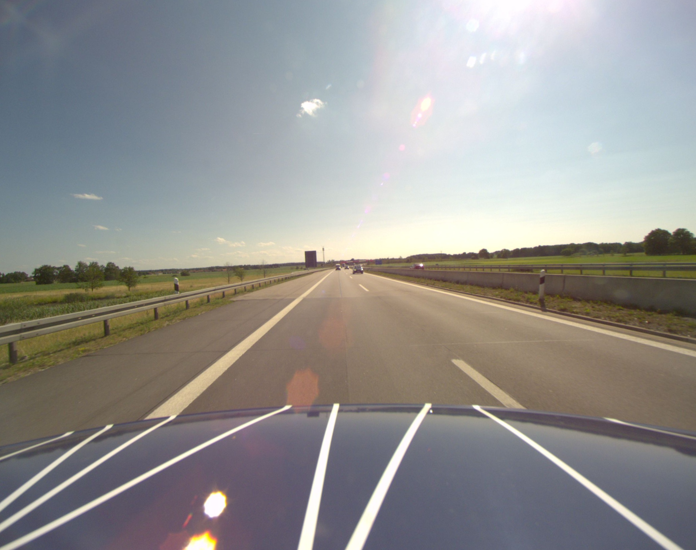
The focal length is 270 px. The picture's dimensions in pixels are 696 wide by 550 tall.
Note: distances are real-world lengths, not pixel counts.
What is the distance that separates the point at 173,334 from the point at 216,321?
161 cm

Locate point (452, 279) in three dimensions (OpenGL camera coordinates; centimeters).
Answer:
(710, -28, -1895)

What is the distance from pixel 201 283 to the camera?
62.7m

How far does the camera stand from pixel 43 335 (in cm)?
483

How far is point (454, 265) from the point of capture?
50.5 meters

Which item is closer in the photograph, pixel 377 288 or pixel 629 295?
pixel 629 295

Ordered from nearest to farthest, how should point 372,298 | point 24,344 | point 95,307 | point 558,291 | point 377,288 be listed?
point 24,344 → point 558,291 → point 372,298 → point 377,288 → point 95,307

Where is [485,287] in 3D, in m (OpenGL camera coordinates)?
(7.14, -0.61, -14.55)

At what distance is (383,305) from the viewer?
36.5ft

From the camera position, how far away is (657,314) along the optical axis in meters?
6.86

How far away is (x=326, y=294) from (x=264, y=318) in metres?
6.97

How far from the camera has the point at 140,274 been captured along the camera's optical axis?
76.7 m

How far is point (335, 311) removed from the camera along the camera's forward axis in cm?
982

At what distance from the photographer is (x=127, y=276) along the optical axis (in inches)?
2939

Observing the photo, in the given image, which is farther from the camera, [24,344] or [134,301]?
[134,301]

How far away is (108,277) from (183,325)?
303 ft

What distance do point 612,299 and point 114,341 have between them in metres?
13.3

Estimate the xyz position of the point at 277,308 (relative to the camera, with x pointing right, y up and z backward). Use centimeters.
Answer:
(-287, -134, -1091)

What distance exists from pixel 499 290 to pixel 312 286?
13.3m

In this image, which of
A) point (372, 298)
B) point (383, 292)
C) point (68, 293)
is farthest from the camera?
point (68, 293)

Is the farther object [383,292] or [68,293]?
[68,293]

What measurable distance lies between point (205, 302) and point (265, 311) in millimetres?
5199

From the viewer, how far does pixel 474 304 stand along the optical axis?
10.8 metres
